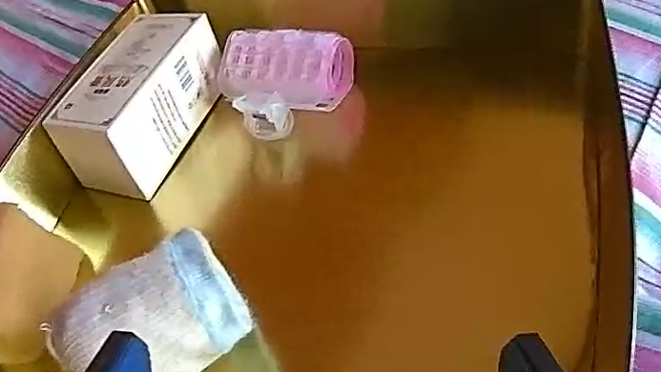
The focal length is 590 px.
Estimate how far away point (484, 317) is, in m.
0.218
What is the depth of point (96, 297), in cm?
20.0
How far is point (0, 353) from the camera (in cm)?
23.1
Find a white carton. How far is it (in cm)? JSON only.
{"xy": [126, 119], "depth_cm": 26.8}
